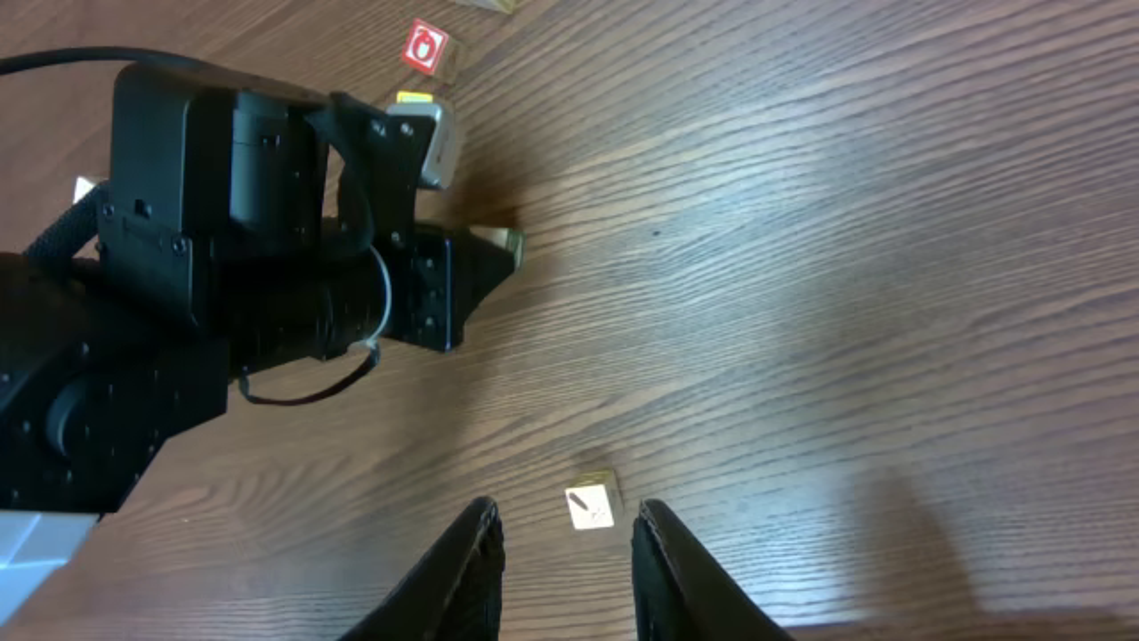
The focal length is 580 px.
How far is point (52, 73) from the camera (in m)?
0.578
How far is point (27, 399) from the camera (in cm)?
16.4
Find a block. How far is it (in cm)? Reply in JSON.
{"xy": [591, 492], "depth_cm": 40.2}
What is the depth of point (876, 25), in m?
0.334
